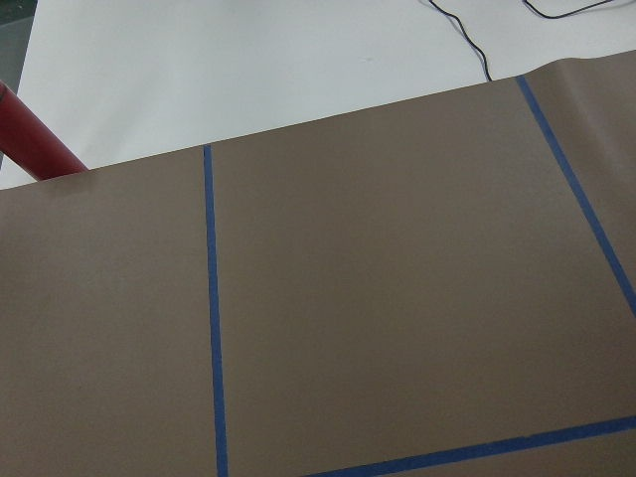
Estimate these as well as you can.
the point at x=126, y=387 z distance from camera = 18.2 inches
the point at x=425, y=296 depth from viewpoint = 18.2 inches
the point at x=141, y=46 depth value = 34.1 inches
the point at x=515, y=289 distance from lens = 17.8 inches
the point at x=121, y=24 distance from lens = 35.6 inches
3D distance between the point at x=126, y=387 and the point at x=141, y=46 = 26.2 inches
